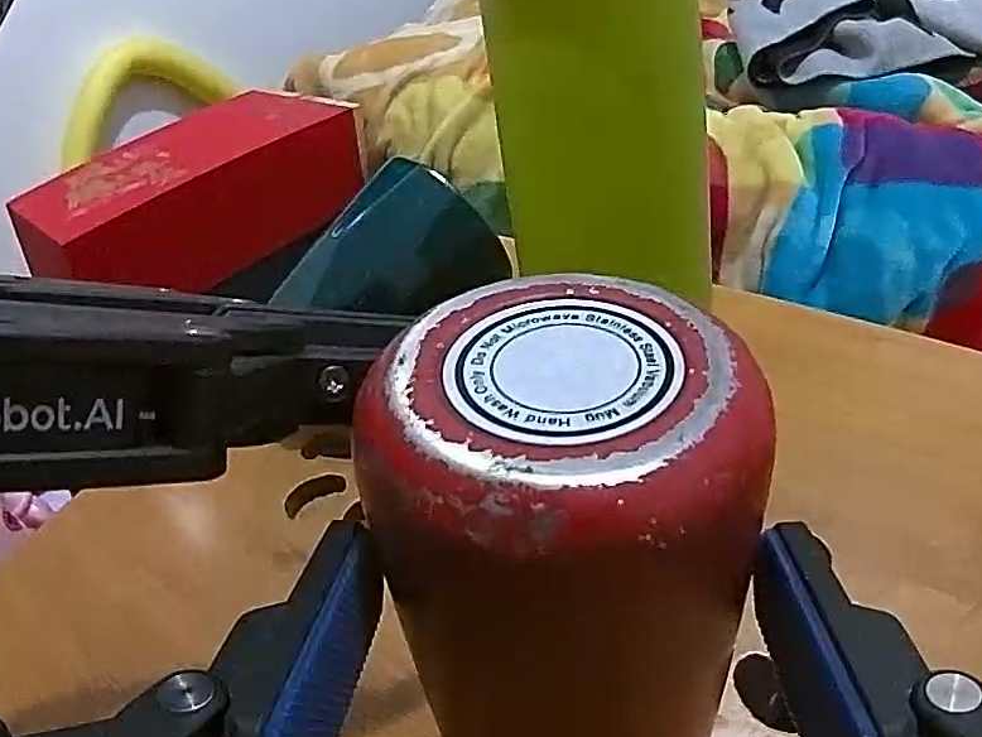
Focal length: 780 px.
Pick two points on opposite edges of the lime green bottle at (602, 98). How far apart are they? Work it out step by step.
Actual size: about 5.9 cm
Edge pixels: (495, 105), (703, 92)
Apparent size = sqrt((703 - 495)^2 + (105 - 92)^2) = 208 px
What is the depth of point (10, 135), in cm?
103.1
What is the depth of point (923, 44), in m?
0.64
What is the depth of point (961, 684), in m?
0.07
